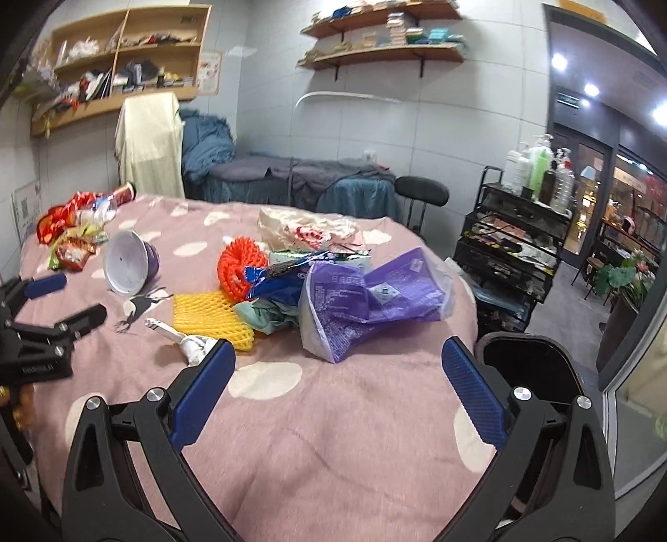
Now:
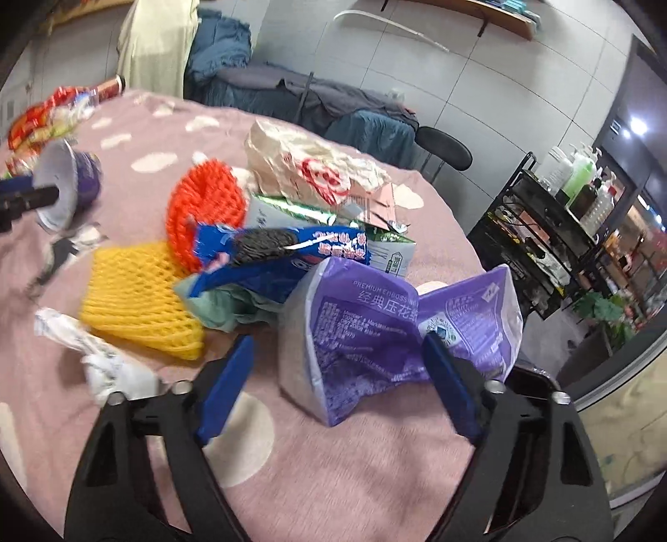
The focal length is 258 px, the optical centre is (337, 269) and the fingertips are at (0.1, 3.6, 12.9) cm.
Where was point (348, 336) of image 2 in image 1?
[331, 300]
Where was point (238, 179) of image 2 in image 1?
[259, 246]
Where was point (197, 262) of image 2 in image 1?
[245, 292]
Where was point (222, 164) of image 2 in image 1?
[248, 239]
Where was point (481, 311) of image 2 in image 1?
[416, 279]
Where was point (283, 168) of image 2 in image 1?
[285, 236]
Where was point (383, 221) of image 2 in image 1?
[351, 250]
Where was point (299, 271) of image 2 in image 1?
[302, 279]
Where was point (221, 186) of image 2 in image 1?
[251, 251]
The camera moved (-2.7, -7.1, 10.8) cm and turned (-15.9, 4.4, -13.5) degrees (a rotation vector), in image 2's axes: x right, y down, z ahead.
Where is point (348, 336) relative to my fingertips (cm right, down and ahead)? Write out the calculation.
In image 1: (331, 300)
Lens distortion: small
Corrected for the turn = (331, 300) rotated by (15.9, -4.4, 13.5) degrees = (312, 224)
Parallax in y = 224 - 336 = -112 px
Pixels from centre = 224 - 269 = -45 px
Depth = (focal length * move down - pixels from centre * move ahead) / parallax = (258 * (-7.1) - (-45) * 10.8) / (-112) = (-1831.8 - (-486)) / (-112) = -1345.8 / (-112) = 12.0 cm
Right of the camera = (x - centre x) * depth / focal length = (348 - 337) * 12.0 / 258 = 0.5 cm
Down from the camera = (y - centre y) * depth / focal length = (336 - 269) * 12.0 / 258 = 3.1 cm
From the fingertips = (right, down, depth) - fingertips = (0.5, 3.1, 12.0) - (0.1, 3.6, 12.9) = (0.4, -0.5, -0.9) cm
Would the fingertips close on that exact spot? yes
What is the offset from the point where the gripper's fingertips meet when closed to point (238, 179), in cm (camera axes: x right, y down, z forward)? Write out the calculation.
In image 1: (259, 246)
Lens distortion: too large to triangulate
Depth by eye: about 21.6 cm
Right of the camera: about -9.3 cm
Down from the camera: about -8.3 cm
From the fingertips = (right, down, depth) - fingertips = (-9.3, -8.3, 21.6) - (0.1, 3.6, 12.9) = (-9.4, -11.9, 8.7) cm
Would the fingertips close on that exact spot? no
